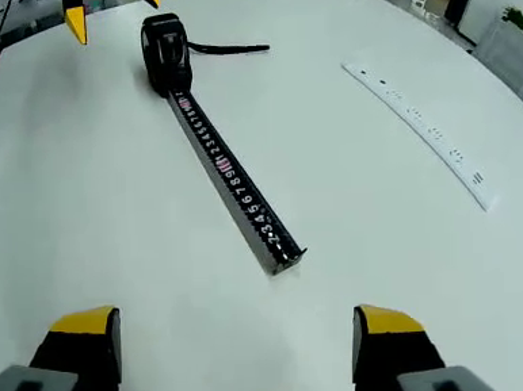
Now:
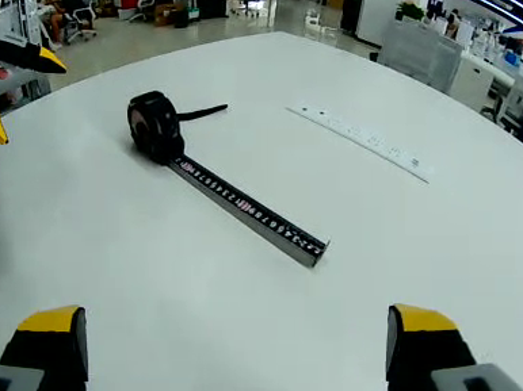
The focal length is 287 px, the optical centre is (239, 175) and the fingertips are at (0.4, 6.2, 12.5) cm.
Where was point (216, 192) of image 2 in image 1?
[199, 140]
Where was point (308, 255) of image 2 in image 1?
[271, 257]
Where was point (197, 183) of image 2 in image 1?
[186, 124]
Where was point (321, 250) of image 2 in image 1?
[292, 258]
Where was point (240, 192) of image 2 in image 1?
[226, 147]
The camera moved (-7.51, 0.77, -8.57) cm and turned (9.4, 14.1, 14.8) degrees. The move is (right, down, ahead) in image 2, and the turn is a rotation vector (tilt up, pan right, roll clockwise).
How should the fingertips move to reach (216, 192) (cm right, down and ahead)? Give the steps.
Same point in image 1: (199, 140)
Lens distortion: small
With the camera's turn undone = (199, 140) rotated by (-9.4, -14.1, -14.8) degrees = (122, 208)
Disparity in x = 122 - 216 = -94 px
Pixels from centre = 122 - 239 = -117 px
Depth = (focal length × move right - pixels from centre × move ahead) / disparity = (287 × (-7.51) - (-117) × (-8.57)) / (-94) = (-2155.37 - 1002.69) / (-94) = -3158.06 / (-94) = 33.6 cm
Right of the camera = (x - centre x) × depth / focal length = (216 - 239) × 33.6 / 287 = -2.7 cm
Down from the camera = (y - centre y) × depth / focal length = (192 - 175) × 33.6 / 287 = 2.0 cm
Offset = (right, down, depth) - fingertips = (-2.7, 2.0, 33.6) - (0.4, 6.2, 12.5) = (-3.1, -4.2, 21.1) cm
Between the fingers? no
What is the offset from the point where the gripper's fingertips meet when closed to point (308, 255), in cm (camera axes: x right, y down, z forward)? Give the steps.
Same point in image 1: (271, 257)
Lens distortion: small
With the camera's turn undone = (271, 257) rotated by (-9.4, -14.1, -14.8) degrees = (228, 307)
Disparity in x = 228 - 308 = -80 px
Pixels from centre = 228 - 239 = -11 px
Depth = (focal length × move right - pixels from centre × move ahead) / disparity = (287 × (-7.51) - (-11) × (-8.57)) / (-80) = (-2155.37 - 94.27) / (-80) = -2249.64 / (-80) = 28.1 cm
Right of the camera ≈ 7.0 cm
Down from the camera ≈ 8.2 cm
Offset = (right, down, depth) - fingertips = (7.0, 8.2, 28.1) - (0.4, 6.2, 12.5) = (6.6, 2.0, 15.6) cm
Between the fingers? no
